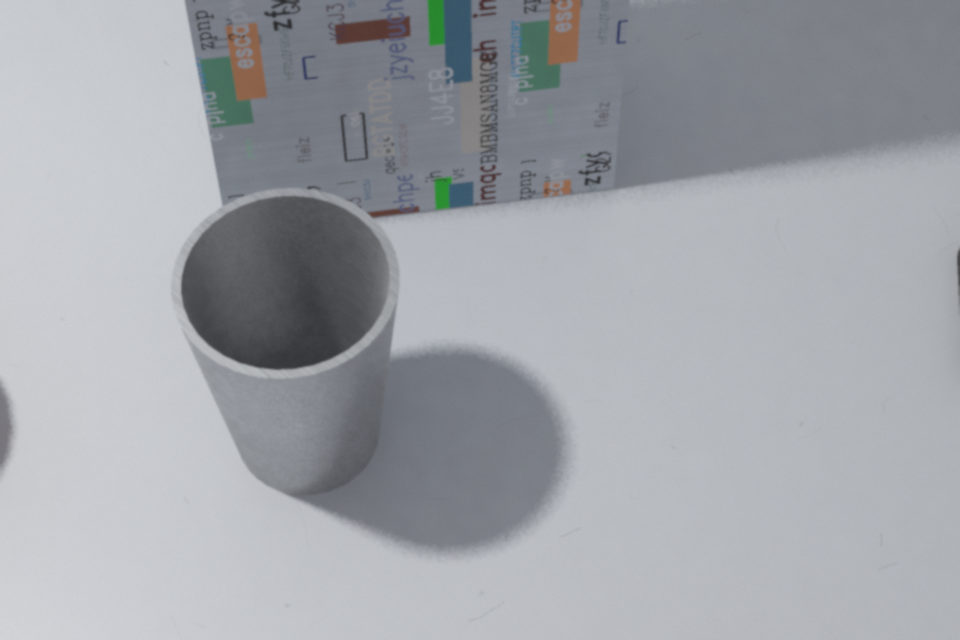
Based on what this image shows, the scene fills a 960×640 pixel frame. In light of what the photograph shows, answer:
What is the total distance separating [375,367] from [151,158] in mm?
177

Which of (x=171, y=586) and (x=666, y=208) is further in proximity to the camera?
(x=666, y=208)

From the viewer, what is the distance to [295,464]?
679mm

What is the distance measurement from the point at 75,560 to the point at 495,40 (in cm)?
21.9

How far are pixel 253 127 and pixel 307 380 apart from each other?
0.403ft

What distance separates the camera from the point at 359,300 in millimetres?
680

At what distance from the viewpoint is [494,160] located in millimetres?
745

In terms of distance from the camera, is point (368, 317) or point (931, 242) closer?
point (368, 317)

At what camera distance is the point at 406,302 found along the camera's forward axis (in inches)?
29.29

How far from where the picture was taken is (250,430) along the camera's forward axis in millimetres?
662

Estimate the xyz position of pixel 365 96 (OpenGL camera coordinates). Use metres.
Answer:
(-0.038, 0.075, -0.704)

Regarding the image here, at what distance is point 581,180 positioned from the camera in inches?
30.01

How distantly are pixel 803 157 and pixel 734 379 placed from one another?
10.1 centimetres

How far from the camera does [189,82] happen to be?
2.618 feet

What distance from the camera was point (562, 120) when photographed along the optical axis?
28.77 inches

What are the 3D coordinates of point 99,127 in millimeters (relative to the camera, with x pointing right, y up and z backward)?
(-142, 72, -787)

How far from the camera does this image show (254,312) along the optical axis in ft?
2.267

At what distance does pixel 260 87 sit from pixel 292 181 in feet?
0.177

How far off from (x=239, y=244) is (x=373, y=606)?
12.5cm

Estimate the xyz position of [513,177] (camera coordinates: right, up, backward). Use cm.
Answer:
(1.2, 5.1, -75.5)
